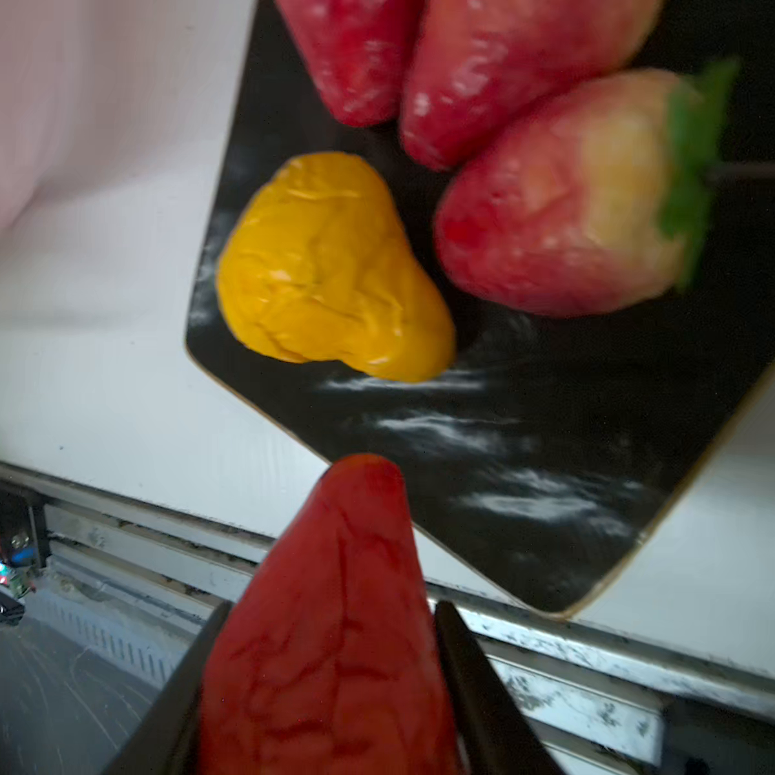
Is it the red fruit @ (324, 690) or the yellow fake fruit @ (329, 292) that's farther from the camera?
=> The yellow fake fruit.
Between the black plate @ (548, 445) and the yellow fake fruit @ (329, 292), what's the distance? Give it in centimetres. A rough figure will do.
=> 9 cm.
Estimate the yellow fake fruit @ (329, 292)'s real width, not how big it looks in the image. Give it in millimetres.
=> 63 mm.
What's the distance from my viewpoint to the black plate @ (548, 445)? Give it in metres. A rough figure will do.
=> 0.15 m.
